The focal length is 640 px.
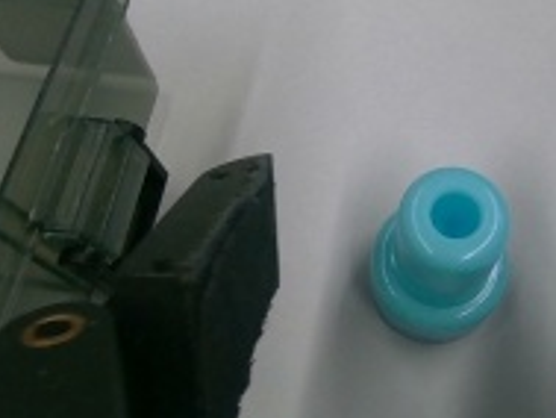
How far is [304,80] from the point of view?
15.0 centimetres

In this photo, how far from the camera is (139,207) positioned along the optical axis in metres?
0.122

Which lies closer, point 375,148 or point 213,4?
point 375,148

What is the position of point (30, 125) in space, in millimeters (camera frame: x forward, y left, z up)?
(103, 36, 13)

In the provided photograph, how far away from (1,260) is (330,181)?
0.065m

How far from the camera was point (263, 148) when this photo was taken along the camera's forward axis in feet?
0.476

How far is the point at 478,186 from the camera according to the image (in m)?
0.094

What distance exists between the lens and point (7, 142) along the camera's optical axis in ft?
0.499

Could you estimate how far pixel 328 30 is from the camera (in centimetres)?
15.5

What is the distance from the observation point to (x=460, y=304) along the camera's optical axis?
0.109 m

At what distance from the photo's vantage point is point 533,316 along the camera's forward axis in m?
0.123

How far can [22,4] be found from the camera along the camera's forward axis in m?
0.133

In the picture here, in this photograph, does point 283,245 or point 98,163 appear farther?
point 283,245

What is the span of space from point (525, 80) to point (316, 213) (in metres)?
0.059

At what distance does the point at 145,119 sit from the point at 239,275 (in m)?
0.077

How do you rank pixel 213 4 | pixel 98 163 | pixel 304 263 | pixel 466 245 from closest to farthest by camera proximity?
pixel 466 245 → pixel 98 163 → pixel 304 263 → pixel 213 4

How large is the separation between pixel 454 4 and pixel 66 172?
100 millimetres

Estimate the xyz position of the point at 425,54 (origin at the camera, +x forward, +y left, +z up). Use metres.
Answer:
(0.149, -0.035, 0.037)

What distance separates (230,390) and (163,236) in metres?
0.019

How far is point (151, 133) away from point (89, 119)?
38 millimetres

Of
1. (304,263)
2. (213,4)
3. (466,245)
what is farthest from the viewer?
(213,4)

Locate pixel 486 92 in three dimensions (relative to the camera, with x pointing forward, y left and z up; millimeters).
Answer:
(143, -49, 27)

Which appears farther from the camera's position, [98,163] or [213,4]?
[213,4]
